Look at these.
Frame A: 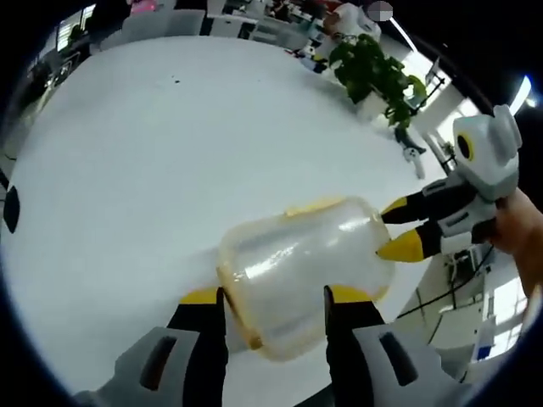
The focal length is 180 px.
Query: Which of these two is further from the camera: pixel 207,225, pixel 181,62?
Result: pixel 181,62
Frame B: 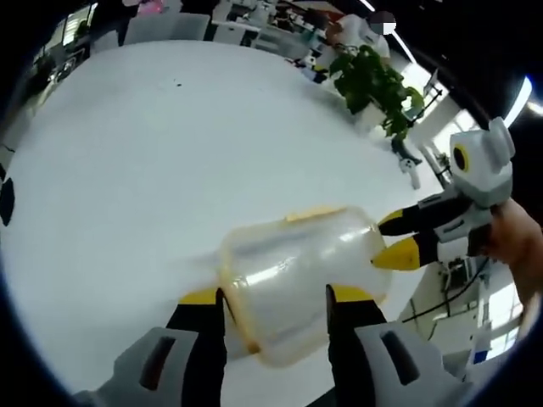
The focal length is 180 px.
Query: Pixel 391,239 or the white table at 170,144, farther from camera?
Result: pixel 391,239
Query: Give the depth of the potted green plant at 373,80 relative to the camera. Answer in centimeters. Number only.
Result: 38.7
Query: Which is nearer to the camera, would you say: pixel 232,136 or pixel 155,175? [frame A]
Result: pixel 155,175
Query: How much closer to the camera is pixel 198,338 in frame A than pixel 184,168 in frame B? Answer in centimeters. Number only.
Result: 15.5
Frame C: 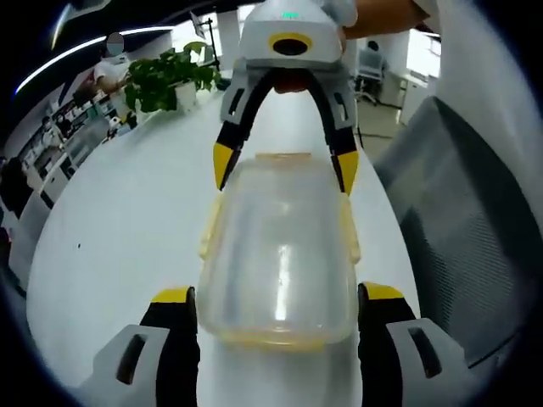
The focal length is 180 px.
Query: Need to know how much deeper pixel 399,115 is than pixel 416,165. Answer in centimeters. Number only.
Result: 220.4
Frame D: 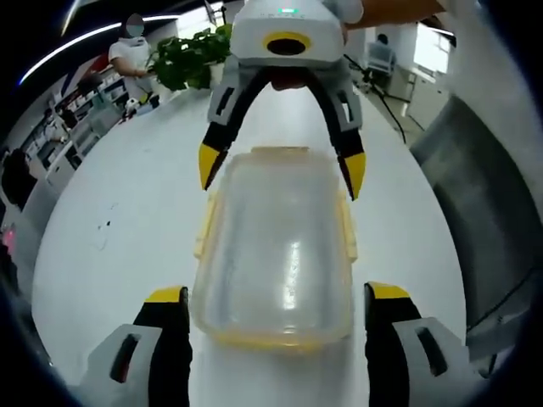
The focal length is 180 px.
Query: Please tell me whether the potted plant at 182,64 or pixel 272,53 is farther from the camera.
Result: potted plant at 182,64
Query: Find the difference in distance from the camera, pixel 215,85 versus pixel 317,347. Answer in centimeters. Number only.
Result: 37.0
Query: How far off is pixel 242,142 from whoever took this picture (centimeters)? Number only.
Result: 32.0
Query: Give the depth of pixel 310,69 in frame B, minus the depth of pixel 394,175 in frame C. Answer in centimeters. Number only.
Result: 43.2
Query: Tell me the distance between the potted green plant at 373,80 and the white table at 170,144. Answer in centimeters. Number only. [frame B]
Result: 55.5
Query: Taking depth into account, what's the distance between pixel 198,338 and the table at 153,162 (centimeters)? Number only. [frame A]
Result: 21.9
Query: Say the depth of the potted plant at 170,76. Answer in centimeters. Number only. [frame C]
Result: 40.3
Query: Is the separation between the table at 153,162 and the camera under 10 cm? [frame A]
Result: No.
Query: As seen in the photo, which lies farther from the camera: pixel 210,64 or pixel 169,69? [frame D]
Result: pixel 210,64
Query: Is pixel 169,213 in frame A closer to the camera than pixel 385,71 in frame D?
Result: Yes.
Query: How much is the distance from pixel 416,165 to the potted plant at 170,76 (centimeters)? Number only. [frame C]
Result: 69.8
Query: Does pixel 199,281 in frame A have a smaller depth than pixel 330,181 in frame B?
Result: Yes.
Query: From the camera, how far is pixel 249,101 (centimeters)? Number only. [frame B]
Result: 35.0
